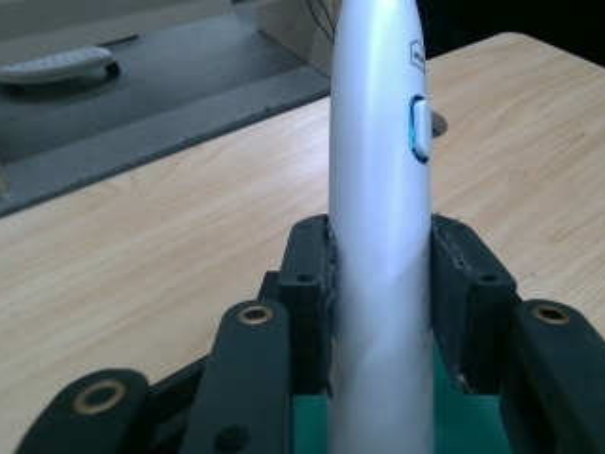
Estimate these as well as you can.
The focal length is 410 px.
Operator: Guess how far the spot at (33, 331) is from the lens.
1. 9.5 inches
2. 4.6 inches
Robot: 1
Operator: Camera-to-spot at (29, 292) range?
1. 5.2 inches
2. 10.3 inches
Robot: 2
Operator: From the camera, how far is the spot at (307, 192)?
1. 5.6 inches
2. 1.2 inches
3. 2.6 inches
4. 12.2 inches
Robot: 4
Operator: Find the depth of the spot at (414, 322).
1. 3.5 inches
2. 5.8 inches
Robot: 1
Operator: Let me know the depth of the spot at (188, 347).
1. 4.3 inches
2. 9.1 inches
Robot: 2
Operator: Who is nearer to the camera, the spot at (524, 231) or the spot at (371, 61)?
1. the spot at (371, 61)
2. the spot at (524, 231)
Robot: 1
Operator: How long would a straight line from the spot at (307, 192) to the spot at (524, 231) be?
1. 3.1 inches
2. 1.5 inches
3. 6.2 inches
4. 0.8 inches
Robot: 3
